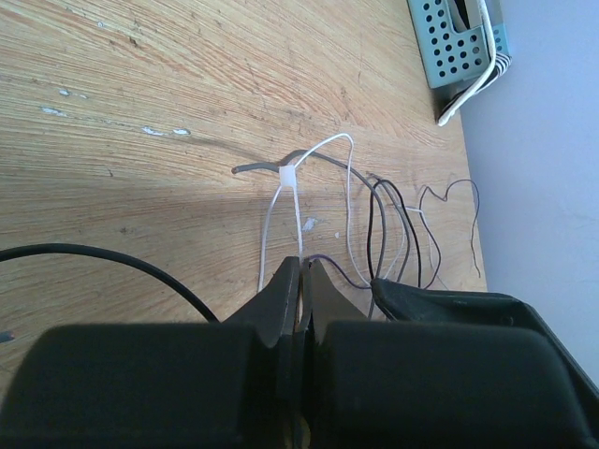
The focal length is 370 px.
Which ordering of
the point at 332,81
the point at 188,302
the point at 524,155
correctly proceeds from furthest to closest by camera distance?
the point at 524,155, the point at 332,81, the point at 188,302

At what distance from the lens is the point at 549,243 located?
65.6 cm

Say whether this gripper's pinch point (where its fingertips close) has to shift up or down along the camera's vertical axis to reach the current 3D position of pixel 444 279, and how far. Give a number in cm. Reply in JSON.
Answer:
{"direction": "down", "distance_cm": 5.1}

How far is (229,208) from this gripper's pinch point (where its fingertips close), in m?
0.06

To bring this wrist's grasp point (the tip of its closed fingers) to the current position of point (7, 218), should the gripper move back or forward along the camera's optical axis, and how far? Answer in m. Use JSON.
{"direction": "back", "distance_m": 0.035}

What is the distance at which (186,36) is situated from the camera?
0.18m

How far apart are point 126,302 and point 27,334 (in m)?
0.03

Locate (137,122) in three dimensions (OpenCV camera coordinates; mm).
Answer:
(-69, -44, 154)

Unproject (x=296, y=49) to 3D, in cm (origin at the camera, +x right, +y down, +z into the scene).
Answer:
(-0.3, -12.5, 25.8)

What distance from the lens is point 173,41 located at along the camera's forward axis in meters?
0.17

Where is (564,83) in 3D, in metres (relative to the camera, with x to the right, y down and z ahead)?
(0.455, -0.244, 0.623)

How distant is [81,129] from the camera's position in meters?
0.14

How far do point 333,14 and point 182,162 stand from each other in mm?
223

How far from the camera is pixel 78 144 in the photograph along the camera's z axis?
0.13m

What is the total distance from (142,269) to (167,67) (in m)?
0.09

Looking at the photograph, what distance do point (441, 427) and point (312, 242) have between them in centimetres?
21.7

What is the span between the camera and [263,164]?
216mm

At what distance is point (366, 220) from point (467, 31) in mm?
322

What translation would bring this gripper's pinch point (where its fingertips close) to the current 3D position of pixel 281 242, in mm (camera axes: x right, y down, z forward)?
(-5, -8, 70)

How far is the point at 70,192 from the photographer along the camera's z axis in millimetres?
130

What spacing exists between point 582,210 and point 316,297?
715mm

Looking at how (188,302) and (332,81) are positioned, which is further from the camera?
(332,81)

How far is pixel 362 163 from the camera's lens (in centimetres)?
32.0

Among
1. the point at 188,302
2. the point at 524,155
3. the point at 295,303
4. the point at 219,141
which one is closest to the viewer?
the point at 295,303

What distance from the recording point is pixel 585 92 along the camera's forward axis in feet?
2.00

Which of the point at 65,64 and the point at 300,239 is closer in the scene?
the point at 65,64
